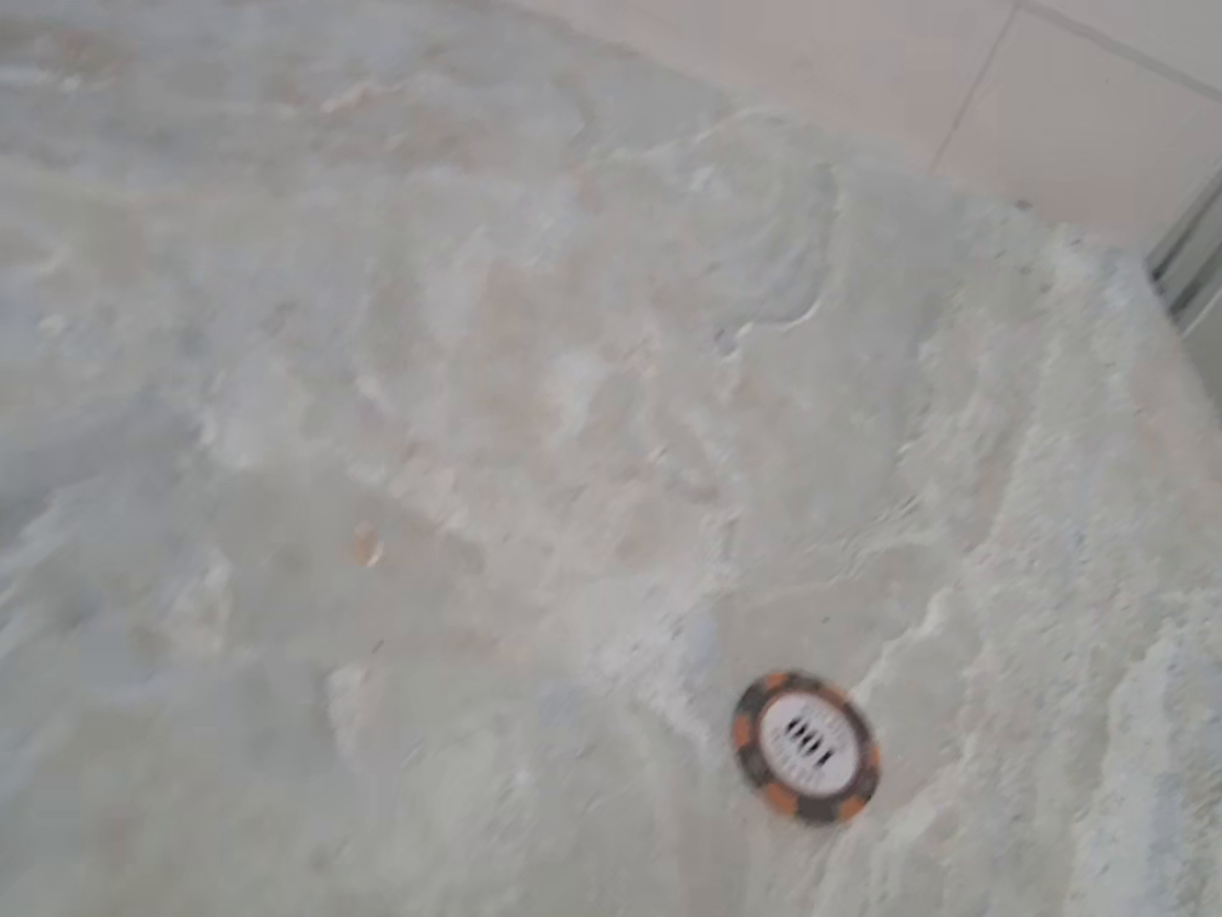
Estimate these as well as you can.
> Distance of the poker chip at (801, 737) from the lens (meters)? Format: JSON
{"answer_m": 0.244}
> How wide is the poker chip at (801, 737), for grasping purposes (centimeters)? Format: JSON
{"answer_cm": 4.0}
